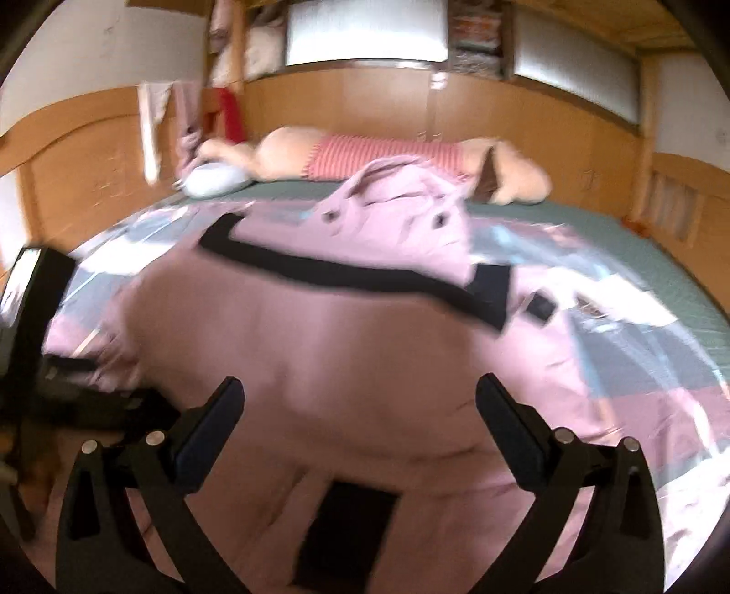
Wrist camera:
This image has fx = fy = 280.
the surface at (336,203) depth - 41.9 cm
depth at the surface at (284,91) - 96.3 cm
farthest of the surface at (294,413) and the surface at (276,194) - the surface at (276,194)
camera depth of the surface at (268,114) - 103.3 cm
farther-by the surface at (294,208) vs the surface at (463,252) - 27.4 cm
